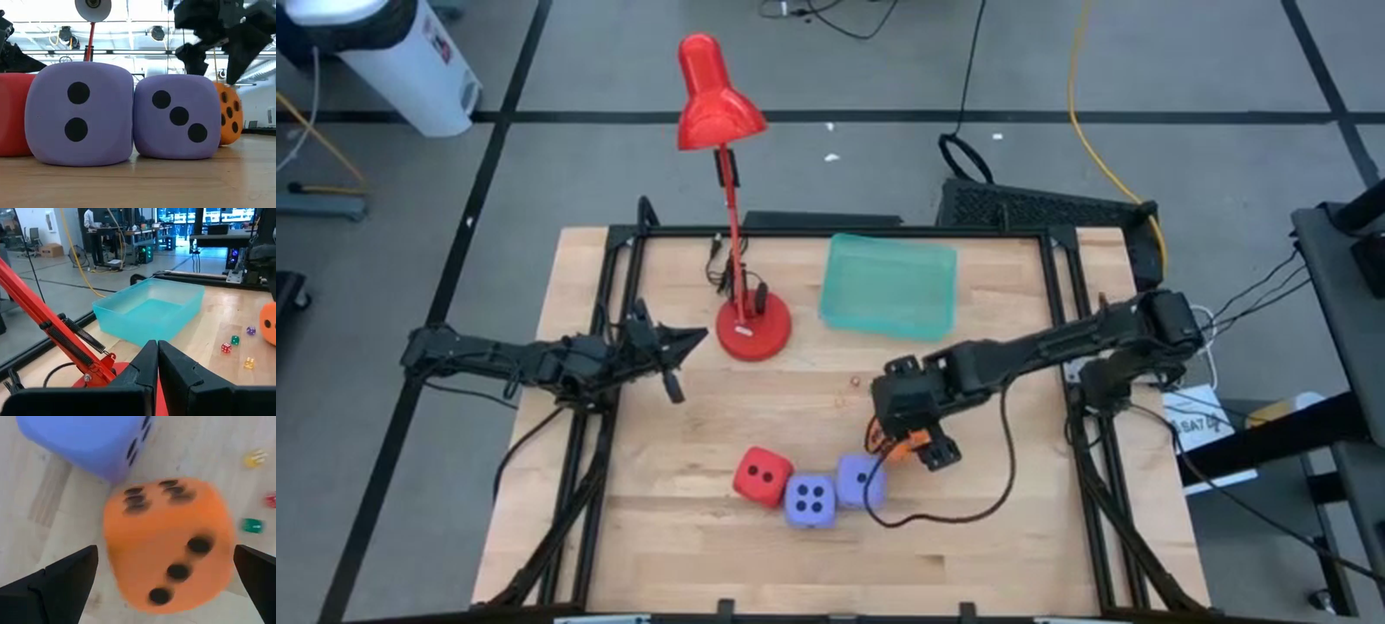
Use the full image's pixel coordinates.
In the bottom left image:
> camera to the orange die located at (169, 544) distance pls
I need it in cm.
The camera sees the orange die located at (169, 544) at a depth of 11.0 cm.
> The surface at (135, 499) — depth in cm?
The surface at (135, 499) appears at a camera distance of 13.5 cm.
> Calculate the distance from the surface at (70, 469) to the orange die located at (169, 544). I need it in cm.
The distance of the surface at (70, 469) from the orange die located at (169, 544) is about 14.2 cm.
